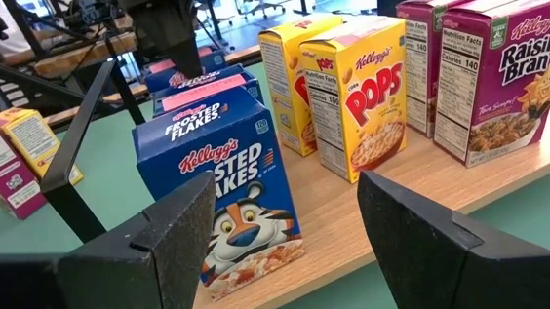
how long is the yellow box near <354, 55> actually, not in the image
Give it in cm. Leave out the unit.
13.0
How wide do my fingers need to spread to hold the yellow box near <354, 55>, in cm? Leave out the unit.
7.9
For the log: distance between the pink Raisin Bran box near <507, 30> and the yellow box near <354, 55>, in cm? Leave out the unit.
9.7
